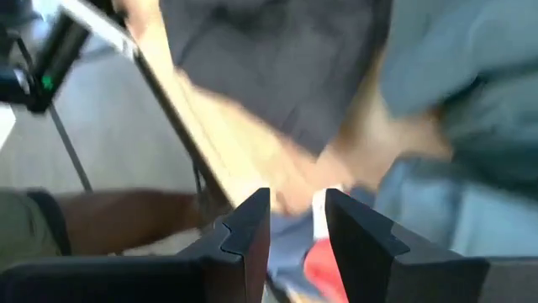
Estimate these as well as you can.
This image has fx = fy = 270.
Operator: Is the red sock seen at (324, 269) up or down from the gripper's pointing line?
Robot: down
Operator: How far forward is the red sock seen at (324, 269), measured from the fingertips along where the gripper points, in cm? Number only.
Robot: 10.6
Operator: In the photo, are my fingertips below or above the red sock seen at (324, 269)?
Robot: Above
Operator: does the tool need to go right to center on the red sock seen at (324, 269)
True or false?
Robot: True
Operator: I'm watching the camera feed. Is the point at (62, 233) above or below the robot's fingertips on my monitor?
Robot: Below
